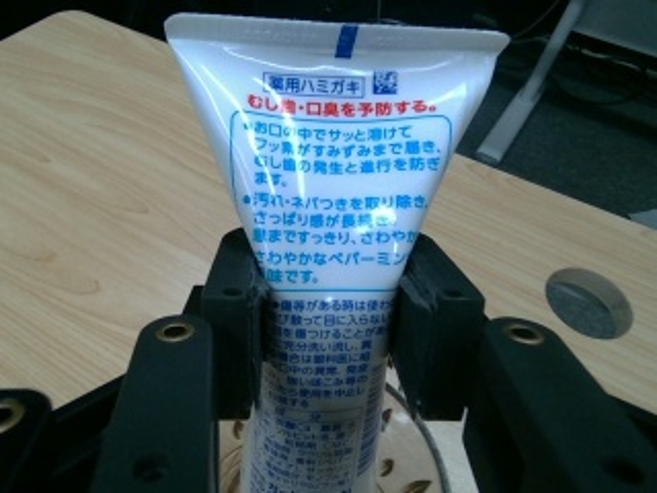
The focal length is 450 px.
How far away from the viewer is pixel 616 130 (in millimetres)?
1476

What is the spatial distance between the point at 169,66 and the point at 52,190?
0.552ft

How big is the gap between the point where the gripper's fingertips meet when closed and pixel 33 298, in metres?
0.22

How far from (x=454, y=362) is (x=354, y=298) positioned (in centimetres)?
2.1

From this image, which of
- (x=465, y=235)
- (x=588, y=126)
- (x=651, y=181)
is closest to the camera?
(x=465, y=235)

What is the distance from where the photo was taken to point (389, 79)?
0.09 metres

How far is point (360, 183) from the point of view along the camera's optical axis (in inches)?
3.34

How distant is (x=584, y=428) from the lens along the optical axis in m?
0.06

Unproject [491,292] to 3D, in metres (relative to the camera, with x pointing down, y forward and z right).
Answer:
(0.028, 0.284, 0.099)

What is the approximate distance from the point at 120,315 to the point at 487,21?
1851mm

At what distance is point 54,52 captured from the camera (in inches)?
15.82

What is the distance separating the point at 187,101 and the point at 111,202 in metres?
0.12

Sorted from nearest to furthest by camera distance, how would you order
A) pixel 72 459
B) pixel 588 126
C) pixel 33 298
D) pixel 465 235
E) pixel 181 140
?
pixel 72 459
pixel 33 298
pixel 465 235
pixel 181 140
pixel 588 126

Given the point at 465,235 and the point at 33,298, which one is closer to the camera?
the point at 33,298

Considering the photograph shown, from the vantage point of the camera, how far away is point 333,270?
8.6 centimetres

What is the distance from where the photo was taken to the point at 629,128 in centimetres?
149.1

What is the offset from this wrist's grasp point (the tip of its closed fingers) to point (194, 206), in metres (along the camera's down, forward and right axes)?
(-0.034, 0.191, -0.092)

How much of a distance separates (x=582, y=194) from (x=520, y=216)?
1126 mm

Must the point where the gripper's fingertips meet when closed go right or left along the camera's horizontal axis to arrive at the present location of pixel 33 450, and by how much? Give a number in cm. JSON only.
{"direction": "left", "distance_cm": 3.3}

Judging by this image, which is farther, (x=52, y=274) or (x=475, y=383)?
(x=52, y=274)

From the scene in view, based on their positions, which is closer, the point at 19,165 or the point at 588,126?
the point at 19,165

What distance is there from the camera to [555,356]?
70 millimetres

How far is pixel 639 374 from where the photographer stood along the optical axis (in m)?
0.26

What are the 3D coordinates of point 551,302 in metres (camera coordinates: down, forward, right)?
(0.035, 0.286, 0.135)

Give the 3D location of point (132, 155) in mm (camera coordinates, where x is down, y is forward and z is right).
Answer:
(-70, 329, -150)

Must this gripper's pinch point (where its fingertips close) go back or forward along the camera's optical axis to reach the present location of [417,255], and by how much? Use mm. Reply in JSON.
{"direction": "back", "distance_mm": 20}
